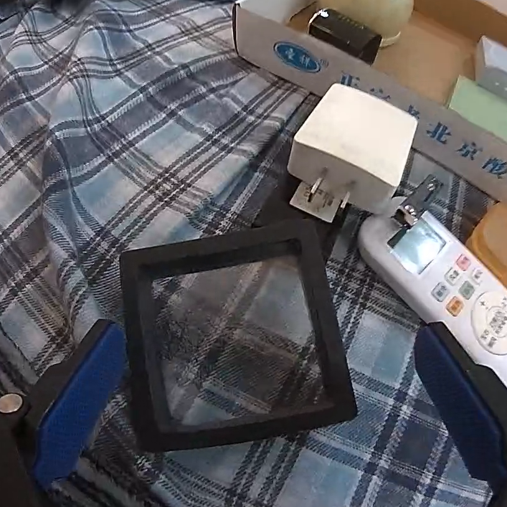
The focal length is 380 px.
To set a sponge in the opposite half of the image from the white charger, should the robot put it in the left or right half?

Left.

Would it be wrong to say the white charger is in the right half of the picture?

No.

